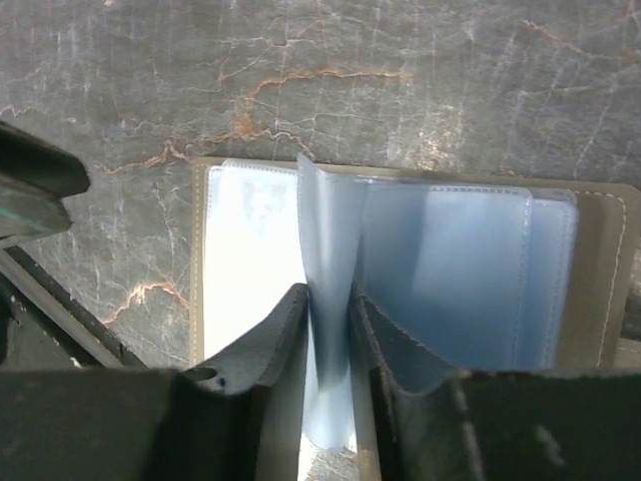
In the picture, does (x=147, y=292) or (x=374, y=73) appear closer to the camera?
(x=374, y=73)

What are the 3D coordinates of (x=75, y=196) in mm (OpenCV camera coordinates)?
(-136, -24, 242)

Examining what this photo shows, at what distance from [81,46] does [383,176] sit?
0.600 feet

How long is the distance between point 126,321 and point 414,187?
0.17 metres

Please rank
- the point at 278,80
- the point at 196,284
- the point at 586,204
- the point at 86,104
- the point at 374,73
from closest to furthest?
the point at 586,204, the point at 374,73, the point at 278,80, the point at 196,284, the point at 86,104

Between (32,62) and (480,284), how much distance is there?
272 mm

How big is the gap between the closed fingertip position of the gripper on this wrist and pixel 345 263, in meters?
0.02

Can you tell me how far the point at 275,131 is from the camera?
0.17 metres

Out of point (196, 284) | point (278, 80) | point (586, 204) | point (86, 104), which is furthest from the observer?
point (86, 104)

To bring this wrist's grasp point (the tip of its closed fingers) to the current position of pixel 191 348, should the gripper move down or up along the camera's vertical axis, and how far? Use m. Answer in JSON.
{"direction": "down", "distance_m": 0.033}

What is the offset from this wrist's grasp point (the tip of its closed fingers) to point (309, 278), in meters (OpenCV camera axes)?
(-0.006, -0.005, -0.009)

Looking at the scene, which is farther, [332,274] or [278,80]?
[278,80]

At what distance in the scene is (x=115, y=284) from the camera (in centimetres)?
23.2

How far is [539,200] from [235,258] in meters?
0.12

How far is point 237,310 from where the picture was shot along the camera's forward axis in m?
0.18

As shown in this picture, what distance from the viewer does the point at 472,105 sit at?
0.13 meters

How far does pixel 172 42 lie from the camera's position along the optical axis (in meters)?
0.19

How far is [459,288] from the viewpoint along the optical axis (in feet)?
0.41

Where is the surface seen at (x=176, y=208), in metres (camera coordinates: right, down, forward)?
(-0.066, -0.015, 0.201)

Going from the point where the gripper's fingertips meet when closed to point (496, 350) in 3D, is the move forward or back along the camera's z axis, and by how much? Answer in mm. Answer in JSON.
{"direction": "back", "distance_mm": 28}

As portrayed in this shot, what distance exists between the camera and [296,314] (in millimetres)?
111

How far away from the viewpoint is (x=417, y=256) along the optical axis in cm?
13.2

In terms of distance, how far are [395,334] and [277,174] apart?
0.09 meters

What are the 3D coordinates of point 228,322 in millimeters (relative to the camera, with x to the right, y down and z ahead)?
(-39, 35, 186)

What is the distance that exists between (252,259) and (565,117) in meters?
0.12

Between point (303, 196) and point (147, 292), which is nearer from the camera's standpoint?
point (303, 196)

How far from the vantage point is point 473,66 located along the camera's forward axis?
12.8 centimetres
